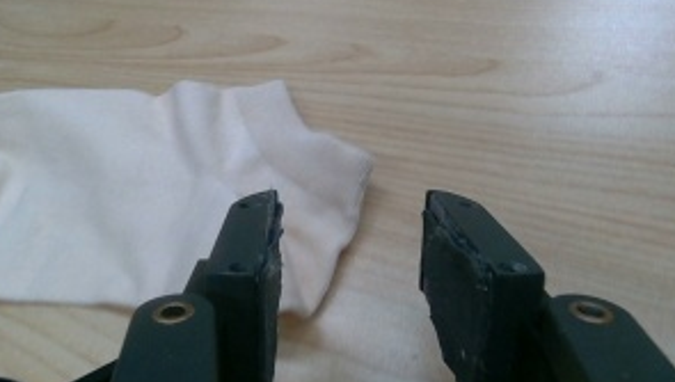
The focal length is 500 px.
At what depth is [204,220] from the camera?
15.8 centimetres

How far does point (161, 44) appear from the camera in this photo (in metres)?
0.218

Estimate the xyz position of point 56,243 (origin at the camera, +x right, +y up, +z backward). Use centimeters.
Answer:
(-9.7, -1.8, -16.5)

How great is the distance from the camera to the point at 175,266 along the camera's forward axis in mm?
149

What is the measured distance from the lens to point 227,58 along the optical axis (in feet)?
0.670

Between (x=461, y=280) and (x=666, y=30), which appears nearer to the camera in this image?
(x=461, y=280)

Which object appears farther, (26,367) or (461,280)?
(26,367)

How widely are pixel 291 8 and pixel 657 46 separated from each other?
0.449 feet

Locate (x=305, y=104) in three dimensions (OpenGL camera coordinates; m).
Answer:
(-0.012, 0.032, -0.183)

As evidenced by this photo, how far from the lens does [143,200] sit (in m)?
0.167

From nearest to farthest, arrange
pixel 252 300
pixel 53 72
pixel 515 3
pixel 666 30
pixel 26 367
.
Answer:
pixel 252 300 → pixel 26 367 → pixel 666 30 → pixel 515 3 → pixel 53 72

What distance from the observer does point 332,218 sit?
0.152 m

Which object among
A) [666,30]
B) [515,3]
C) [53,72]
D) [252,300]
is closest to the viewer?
[252,300]

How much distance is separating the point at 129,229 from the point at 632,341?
145 mm

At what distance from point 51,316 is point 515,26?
7.37 inches

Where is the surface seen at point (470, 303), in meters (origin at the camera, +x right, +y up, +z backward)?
(0.020, -0.017, -0.077)

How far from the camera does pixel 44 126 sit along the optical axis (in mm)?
183

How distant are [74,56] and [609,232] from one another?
227 mm

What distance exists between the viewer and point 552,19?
0.185 m

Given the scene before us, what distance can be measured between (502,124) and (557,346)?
4.23 inches

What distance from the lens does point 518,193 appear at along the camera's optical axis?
14.7 cm

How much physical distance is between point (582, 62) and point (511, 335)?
0.130 metres

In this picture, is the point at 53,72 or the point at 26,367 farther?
the point at 53,72
